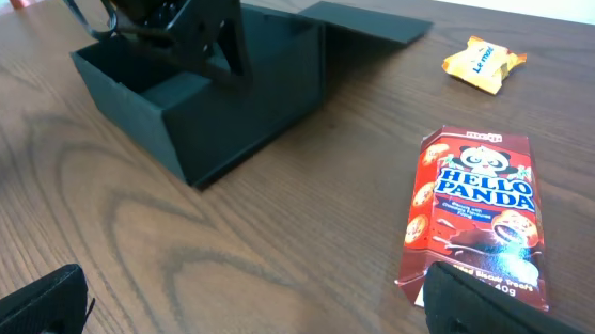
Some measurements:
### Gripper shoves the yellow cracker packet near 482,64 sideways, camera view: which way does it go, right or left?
Right.

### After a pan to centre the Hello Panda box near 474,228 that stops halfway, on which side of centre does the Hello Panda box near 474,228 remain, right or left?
Right.

